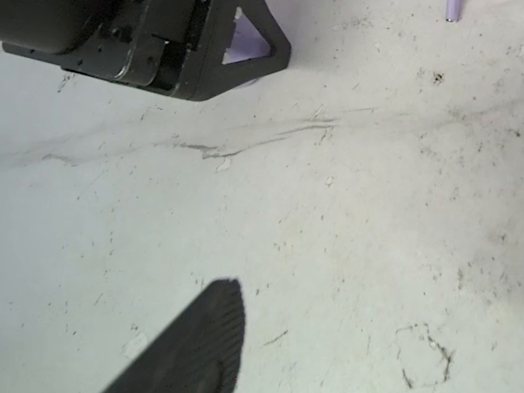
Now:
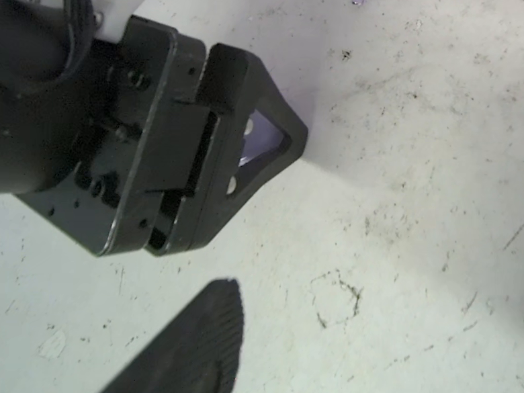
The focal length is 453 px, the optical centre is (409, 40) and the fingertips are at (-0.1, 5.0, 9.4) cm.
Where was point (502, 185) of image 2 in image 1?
out of view
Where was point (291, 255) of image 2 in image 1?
[375, 297]
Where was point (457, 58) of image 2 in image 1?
out of view
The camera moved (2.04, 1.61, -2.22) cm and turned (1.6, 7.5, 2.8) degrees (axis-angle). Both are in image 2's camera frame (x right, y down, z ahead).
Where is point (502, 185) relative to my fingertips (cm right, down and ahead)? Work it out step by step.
Same point in image 1: out of view, so can't triangulate
Estimated depth ≈ 19.1 cm
Right of the camera ≈ 4.0 cm
Down from the camera ≈ 5.7 cm
From the fingertips = (right, down, depth) - fingertips = (4.0, 5.7, 19.1) - (-0.1, 5.0, 9.4) = (4.1, 0.7, 9.7) cm
Is that point where the fingertips would close? no
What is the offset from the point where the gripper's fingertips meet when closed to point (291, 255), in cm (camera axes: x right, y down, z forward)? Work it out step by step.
Same point in image 1: (375, 297)
Lens distortion: small
With the camera's turn undone = (375, 297) rotated by (-1.6, -7.5, -2.8) degrees = (327, 321)
Shift in y = 321 - 255 = 66 px
Pixels from centre = 321 - 40 = 281 px
Depth = (focal length × move down - pixels from centre × move ahead) / shift = (453 × 1.61 - 281 × (-2.22)) / 66 = (729.33 - (-623.82)) / 66 = 1353.15 / 66 = 20.5 cm
Right of the camera ≈ -5.3 cm
Down from the camera ≈ 9.1 cm
From the fingertips = (right, down, depth) - fingertips = (-5.3, 9.1, 20.5) - (-0.1, 5.0, 9.4) = (-5.2, 4.1, 11.1) cm
Is that point where the fingertips would close? no
